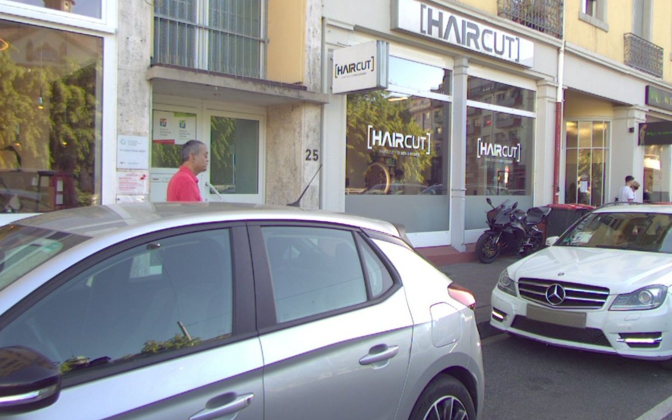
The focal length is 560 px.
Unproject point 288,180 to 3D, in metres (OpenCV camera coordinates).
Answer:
(-0.68, -0.41, 7.96)

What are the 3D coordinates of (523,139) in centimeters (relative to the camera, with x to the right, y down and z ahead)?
(405, -147, 1207)

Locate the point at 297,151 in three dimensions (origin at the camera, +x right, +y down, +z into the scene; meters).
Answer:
(-0.54, -0.79, 7.77)

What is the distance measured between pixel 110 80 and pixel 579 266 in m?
5.09

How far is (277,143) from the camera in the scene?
26.7 ft

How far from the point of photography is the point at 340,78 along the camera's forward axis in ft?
25.7

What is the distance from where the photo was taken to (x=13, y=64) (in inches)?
392

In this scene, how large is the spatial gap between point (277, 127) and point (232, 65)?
1.05 metres

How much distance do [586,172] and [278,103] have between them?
12.7m

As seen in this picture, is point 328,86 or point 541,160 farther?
point 541,160

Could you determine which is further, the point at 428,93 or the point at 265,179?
the point at 428,93

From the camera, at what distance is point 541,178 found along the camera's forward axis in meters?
12.1

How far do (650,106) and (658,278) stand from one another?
41.5 ft

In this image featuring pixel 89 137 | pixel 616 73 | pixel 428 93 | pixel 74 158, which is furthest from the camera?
pixel 616 73

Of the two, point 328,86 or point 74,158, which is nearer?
point 74,158

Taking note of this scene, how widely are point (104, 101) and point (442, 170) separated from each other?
6.21 meters

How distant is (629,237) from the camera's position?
688 centimetres

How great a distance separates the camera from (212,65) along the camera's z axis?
7598 millimetres

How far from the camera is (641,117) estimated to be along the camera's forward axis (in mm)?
15200

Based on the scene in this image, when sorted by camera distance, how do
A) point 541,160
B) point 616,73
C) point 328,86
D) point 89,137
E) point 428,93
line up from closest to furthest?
1. point 89,137
2. point 328,86
3. point 428,93
4. point 541,160
5. point 616,73

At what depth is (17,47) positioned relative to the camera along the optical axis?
9.45 meters

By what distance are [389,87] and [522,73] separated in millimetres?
4059

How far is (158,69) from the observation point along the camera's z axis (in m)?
6.03
